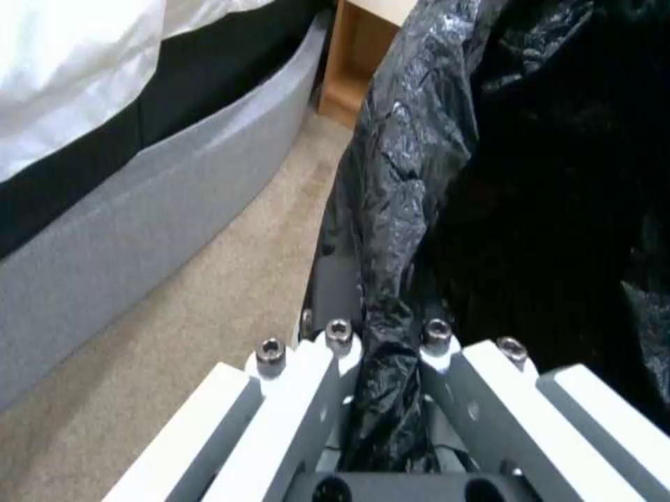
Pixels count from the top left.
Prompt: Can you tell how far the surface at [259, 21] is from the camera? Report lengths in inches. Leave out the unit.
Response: 25

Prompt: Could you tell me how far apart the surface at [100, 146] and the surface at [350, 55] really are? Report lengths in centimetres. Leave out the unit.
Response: 99

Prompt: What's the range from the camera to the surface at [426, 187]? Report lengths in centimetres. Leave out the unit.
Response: 11

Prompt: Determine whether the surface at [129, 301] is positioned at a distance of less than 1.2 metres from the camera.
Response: yep

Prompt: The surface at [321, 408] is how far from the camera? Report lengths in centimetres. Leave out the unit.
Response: 7

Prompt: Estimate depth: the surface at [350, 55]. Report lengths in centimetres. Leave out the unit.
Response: 122

